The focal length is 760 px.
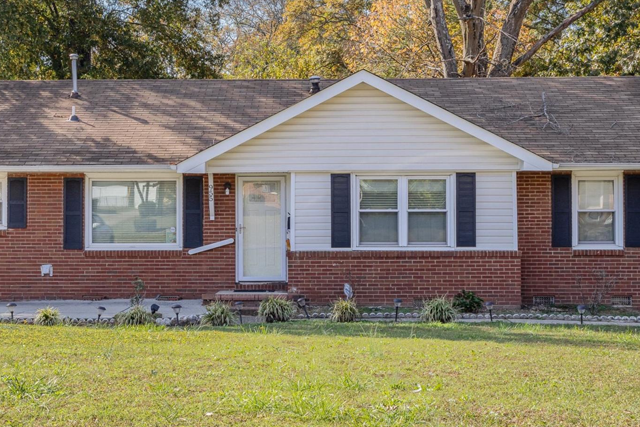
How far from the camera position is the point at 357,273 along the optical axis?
44.0ft

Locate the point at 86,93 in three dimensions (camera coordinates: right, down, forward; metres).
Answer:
(-5.16, -2.64, 16.45)

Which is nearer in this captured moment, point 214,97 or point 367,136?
point 367,136

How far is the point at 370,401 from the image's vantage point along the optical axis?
6.14 metres

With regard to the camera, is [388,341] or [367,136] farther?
[367,136]

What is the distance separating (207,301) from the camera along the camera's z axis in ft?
43.3

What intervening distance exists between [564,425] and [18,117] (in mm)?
13008

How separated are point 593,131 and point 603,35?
312 inches

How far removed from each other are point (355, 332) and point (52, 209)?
21.8 feet

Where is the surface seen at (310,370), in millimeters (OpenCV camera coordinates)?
(-98, 1510, 7334)

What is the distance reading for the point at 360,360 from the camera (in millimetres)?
7924

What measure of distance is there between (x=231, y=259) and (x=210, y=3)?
12.4 metres

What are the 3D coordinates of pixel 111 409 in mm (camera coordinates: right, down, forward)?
(-1600, 1507, 5774)

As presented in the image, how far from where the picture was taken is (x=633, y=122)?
49.7 feet

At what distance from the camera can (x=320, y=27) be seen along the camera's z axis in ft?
93.9

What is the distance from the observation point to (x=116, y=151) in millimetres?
13954

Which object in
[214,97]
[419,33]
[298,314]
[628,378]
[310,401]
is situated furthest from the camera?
[419,33]

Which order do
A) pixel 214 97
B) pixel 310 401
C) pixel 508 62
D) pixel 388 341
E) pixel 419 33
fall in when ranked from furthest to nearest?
pixel 419 33 → pixel 508 62 → pixel 214 97 → pixel 388 341 → pixel 310 401

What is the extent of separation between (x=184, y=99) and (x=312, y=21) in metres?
13.5

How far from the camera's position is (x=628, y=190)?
46.1 ft

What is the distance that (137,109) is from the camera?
1588cm

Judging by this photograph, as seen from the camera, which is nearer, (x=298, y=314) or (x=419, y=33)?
(x=298, y=314)

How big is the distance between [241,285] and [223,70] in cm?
1814
